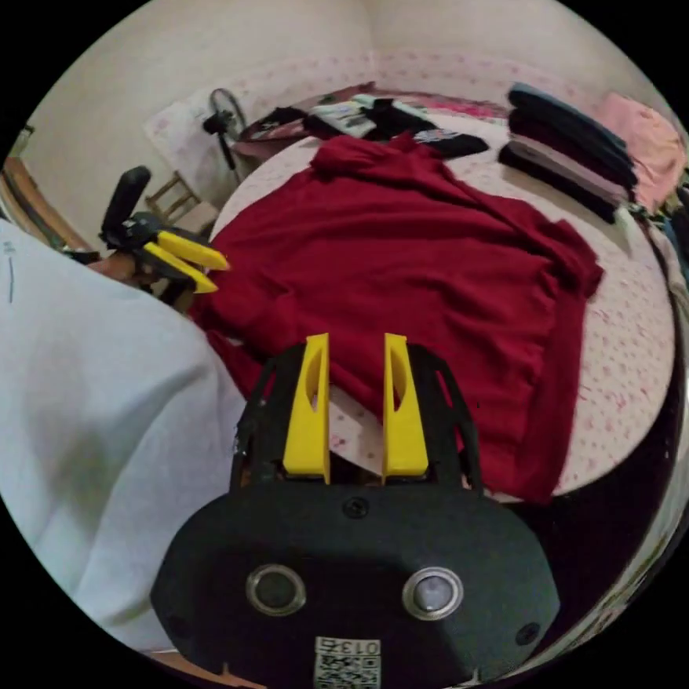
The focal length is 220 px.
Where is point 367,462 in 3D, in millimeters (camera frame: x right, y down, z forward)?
(22, 114, 194)

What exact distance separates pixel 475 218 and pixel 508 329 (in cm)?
18.0

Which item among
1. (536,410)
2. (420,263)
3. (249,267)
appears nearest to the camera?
(536,410)

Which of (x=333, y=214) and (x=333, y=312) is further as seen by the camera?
(x=333, y=214)

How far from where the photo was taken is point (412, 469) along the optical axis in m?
0.06

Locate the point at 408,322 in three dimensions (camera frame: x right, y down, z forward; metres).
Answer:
(0.067, -0.023, 0.223)

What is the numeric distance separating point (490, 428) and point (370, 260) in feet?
0.78

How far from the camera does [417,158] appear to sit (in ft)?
1.06

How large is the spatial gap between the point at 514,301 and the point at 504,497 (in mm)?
214

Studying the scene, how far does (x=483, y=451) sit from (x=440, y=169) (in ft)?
1.53

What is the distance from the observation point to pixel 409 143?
328mm

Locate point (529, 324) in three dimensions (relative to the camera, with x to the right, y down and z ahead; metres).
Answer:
(0.206, -0.021, 0.191)

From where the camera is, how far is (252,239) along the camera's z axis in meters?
0.34

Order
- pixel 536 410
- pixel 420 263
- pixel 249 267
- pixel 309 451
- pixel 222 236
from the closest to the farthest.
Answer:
pixel 309 451 → pixel 536 410 → pixel 420 263 → pixel 249 267 → pixel 222 236

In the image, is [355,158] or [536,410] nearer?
[536,410]

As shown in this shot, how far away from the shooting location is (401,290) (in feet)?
0.79

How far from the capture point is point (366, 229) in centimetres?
29.3

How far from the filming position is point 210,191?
125.7cm

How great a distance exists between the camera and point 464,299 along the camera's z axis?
220 millimetres

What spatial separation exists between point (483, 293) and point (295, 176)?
1.525 ft

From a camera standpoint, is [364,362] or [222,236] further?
[222,236]

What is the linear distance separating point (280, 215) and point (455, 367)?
0.38m

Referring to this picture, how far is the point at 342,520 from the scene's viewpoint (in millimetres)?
42
